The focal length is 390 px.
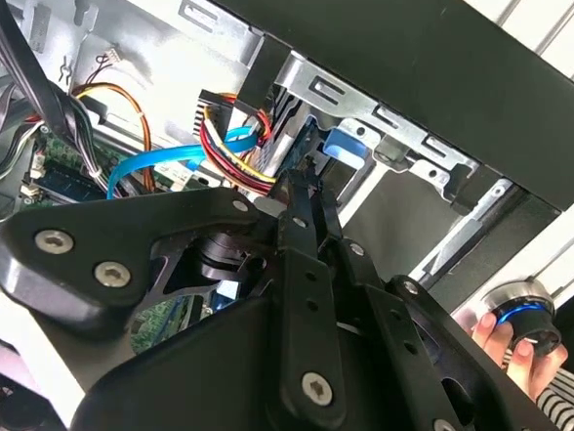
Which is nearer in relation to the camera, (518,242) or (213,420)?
(213,420)

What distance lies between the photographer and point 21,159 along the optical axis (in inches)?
12.29

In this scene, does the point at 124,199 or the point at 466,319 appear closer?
the point at 124,199

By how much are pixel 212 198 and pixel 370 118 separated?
2.57 inches

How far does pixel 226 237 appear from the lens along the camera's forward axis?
105 mm

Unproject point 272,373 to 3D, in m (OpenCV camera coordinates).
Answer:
(-0.002, 0.027, 0.066)

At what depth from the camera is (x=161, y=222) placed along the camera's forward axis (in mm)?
88

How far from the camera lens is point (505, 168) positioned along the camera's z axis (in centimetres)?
14.2

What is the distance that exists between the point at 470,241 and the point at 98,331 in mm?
146

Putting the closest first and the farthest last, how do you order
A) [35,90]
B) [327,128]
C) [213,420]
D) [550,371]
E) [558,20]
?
1. [213,420]
2. [327,128]
3. [35,90]
4. [558,20]
5. [550,371]

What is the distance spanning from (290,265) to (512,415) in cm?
5.8

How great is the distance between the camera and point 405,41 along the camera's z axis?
0.391 ft

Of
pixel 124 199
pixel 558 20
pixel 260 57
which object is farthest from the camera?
pixel 558 20

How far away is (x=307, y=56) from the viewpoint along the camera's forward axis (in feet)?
0.400

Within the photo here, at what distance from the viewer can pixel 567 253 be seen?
1.261ft

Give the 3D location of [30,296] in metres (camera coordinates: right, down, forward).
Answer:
(-0.044, 0.014, 0.065)

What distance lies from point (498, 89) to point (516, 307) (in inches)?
13.09

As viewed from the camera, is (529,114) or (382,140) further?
(382,140)

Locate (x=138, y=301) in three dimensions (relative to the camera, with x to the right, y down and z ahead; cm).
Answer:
(-2.7, 1.5, 6.8)

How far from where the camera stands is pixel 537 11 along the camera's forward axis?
279mm

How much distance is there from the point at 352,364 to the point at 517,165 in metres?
0.103

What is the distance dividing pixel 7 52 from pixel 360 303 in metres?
0.175

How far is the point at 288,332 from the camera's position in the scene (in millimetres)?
72
